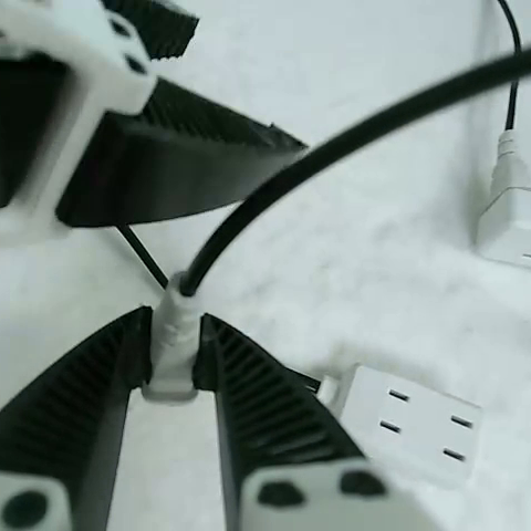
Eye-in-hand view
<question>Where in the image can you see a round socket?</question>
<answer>not in view</answer>
<question>Estimate the distance between the camera and the loose white outlet socket located at column 414, row 424. I need it in centimeters. Number only.</question>
<answer>18.2</answer>
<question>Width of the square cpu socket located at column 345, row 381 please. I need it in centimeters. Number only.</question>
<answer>can't see any square cpu socket</answer>
